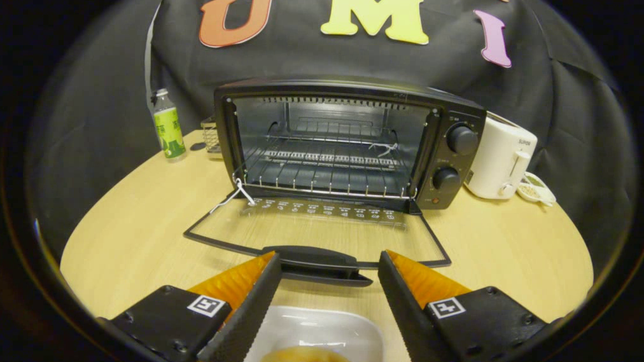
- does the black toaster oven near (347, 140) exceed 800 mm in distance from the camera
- No
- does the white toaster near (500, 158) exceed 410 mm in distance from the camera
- No
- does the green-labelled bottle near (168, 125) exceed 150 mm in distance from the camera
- Yes
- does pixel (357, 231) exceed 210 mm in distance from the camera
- Yes
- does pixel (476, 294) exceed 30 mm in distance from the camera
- Yes
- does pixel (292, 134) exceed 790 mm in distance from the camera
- No
